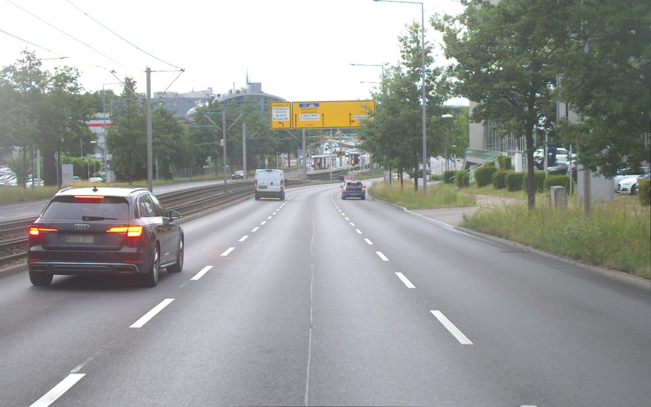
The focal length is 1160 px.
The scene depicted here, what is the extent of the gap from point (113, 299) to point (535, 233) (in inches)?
605

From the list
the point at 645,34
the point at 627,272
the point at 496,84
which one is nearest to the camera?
the point at 627,272

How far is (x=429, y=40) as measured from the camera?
232 feet

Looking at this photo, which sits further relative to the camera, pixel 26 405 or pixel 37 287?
pixel 37 287

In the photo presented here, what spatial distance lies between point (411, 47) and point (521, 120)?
34.7 metres

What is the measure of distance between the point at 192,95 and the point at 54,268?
151 ft

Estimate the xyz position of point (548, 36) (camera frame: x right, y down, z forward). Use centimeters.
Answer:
(412, -298, 2131)

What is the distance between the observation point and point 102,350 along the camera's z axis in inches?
415

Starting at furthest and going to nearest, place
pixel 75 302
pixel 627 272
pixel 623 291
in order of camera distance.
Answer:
1. pixel 627 272
2. pixel 623 291
3. pixel 75 302

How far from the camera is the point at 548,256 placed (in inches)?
952

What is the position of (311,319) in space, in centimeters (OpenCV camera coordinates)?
(-14, 134, 1307)

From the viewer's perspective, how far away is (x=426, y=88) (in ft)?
228

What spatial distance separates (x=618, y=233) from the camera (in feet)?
77.4

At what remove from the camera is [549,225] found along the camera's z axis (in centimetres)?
2819

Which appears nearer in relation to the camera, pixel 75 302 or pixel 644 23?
pixel 75 302

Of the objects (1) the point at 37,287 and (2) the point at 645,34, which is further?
(2) the point at 645,34

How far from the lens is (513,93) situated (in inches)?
1319

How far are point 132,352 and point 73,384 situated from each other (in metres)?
1.74

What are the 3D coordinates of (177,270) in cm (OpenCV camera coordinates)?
(-234, 112, 1859)

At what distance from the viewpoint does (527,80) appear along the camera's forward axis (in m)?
31.6

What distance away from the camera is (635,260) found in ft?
61.4

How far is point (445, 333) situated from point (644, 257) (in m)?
8.54

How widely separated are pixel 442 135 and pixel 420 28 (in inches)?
258
